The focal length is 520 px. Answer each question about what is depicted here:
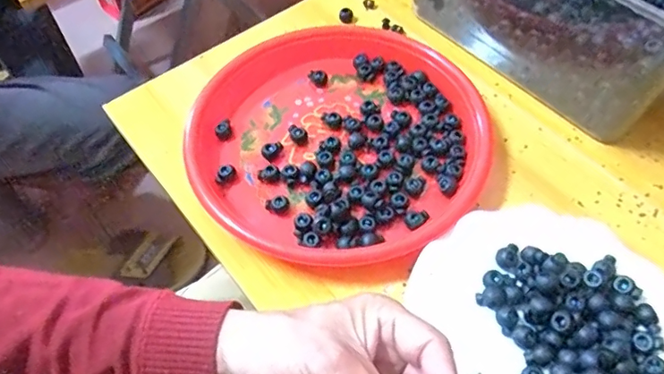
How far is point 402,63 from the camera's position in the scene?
1.686 ft

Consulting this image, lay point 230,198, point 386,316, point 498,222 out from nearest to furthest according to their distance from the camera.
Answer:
point 386,316, point 498,222, point 230,198

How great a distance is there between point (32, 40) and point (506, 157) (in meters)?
1.08

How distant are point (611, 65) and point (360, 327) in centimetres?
28.8

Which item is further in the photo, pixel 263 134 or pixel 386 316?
pixel 263 134

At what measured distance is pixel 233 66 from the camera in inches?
19.31

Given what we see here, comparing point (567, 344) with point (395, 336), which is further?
point (567, 344)

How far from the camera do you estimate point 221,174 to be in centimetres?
44.8

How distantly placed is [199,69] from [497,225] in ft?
1.12

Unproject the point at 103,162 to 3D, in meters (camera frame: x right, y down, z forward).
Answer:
(-0.309, -0.033, 0.709)

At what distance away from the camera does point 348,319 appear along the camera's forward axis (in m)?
0.28

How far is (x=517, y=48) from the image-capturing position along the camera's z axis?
1.575 ft

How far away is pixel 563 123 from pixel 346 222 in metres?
0.23

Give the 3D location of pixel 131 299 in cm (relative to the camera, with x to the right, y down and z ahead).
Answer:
(-11.9, 6.7, 31.1)

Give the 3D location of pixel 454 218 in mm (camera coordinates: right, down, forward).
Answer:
(92, 24, 395)

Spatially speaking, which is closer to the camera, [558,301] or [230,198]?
[558,301]

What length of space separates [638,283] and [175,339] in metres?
0.31

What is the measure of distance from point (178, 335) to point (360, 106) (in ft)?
0.91

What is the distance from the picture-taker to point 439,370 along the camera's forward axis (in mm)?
256

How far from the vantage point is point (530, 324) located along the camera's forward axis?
360 mm

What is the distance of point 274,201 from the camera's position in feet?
1.39

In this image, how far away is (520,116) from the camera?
484 mm

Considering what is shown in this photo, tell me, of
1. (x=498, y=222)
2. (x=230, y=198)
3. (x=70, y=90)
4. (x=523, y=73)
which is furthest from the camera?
(x=70, y=90)
